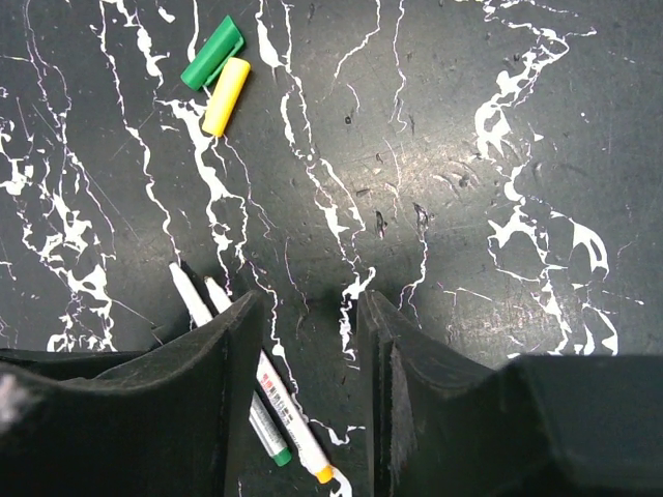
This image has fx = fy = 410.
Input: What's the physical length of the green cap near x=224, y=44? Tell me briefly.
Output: Best guess, 4.0 centimeters.
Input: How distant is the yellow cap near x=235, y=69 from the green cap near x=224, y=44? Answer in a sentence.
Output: That's roughly 1.6 centimeters.
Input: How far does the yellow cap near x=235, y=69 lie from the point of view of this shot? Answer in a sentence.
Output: I'd estimate 21.3 centimeters.
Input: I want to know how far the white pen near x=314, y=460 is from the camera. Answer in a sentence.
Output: I'd say 22.9 centimeters.
